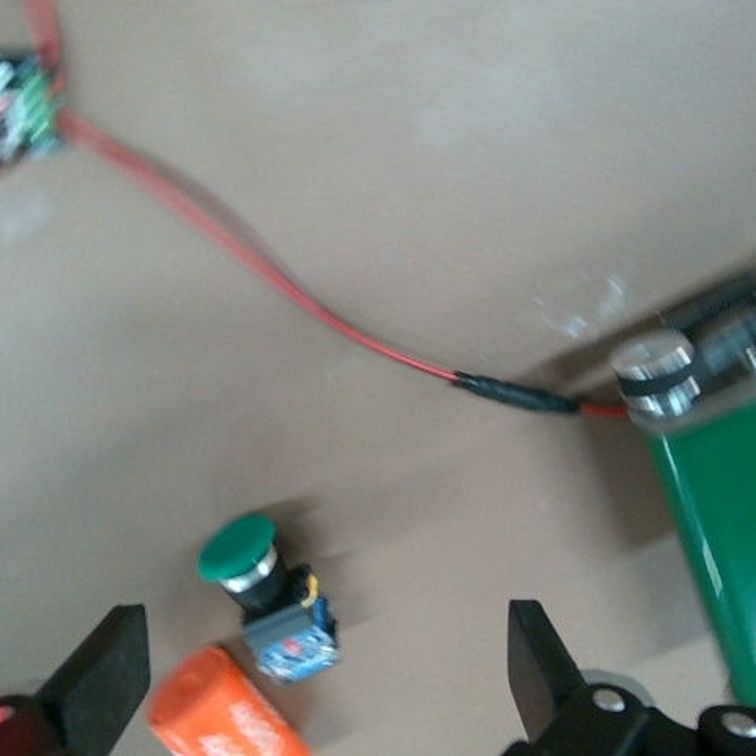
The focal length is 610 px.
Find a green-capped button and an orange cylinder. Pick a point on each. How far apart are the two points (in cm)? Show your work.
Green-capped button: pixel (241, 544), depth ≈ 27.7 cm
Orange cylinder: pixel (205, 709), depth ≈ 28.3 cm
Difference across the image ≈ 8.1 cm
Depth difference = 28.3 - 27.7 = 0.6 cm
Distance = √(difference across the image² + depth difference²) = √(8.1² + 0.6²) = 8.1 cm
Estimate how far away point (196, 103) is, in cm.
23.9
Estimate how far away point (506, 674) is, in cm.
33.1
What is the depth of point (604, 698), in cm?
10.5
